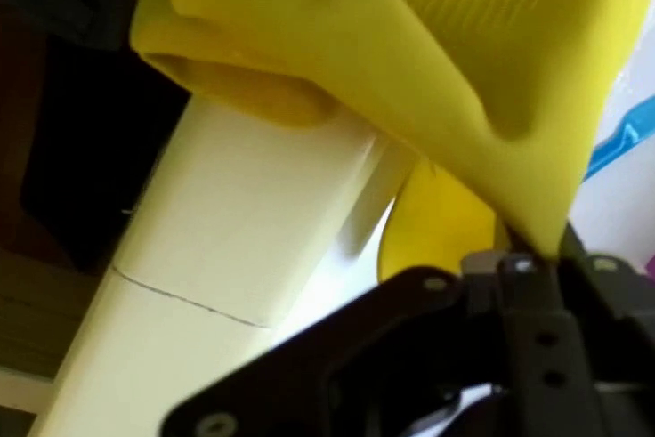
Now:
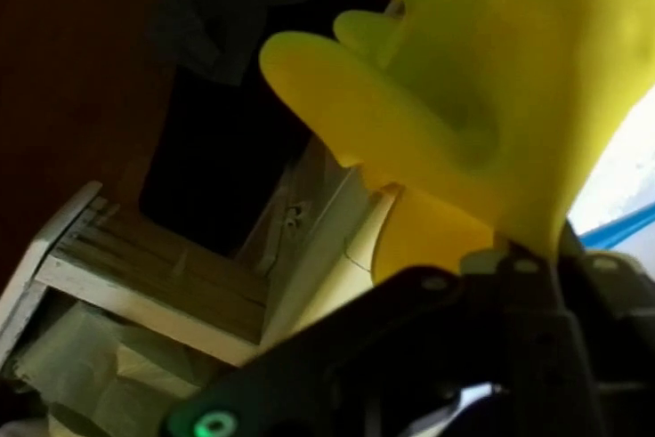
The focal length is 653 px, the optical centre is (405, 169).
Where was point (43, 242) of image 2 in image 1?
out of view
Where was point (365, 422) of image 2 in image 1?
on the gripper
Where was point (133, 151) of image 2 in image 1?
[8, 141]
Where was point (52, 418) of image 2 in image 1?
out of view
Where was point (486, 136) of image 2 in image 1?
moved
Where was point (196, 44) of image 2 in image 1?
[60, 7]
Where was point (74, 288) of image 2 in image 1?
out of view
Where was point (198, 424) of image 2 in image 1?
on the gripper
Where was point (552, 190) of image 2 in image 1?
moved
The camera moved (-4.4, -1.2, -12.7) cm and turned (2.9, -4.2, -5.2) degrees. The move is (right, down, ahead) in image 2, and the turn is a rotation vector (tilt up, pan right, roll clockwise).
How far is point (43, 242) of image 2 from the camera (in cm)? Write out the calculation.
Match in image 1: out of view, so can't triangulate
Estimated depth ≈ 41.3 cm
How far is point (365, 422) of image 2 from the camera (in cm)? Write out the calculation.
Match in image 1: it moves with the camera, so can't triangulate
Estimated depth ≈ 10.4 cm
